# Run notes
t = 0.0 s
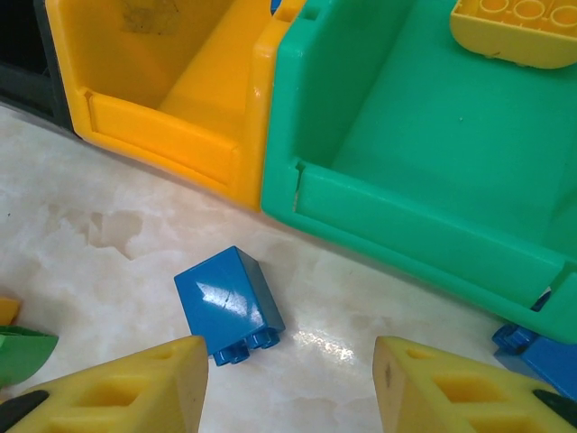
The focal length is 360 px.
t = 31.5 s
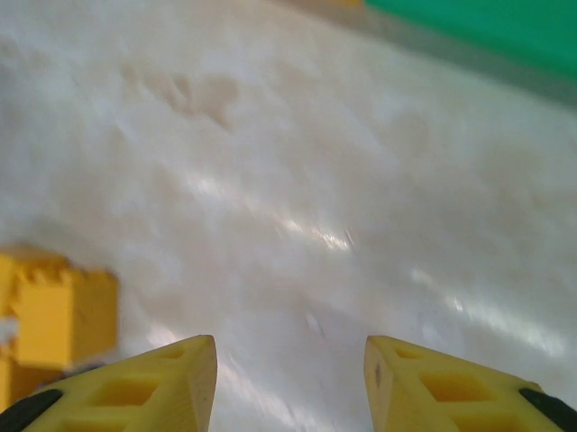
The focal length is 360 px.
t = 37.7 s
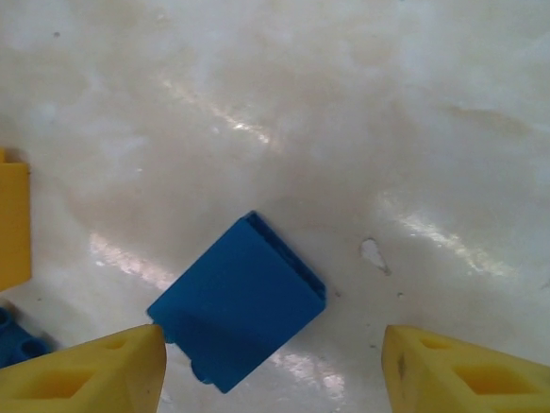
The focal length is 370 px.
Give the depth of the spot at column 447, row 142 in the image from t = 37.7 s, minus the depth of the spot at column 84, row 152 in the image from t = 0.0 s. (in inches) -5.6
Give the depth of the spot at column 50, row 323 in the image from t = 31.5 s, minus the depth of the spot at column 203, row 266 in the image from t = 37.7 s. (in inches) 2.7
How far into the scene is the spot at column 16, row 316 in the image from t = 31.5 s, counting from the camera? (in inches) 6.9
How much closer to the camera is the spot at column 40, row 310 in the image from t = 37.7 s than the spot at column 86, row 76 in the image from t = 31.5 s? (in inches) 3.5
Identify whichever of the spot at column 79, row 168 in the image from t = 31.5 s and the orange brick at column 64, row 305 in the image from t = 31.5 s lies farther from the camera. spot at column 79, row 168 in the image from t = 31.5 s
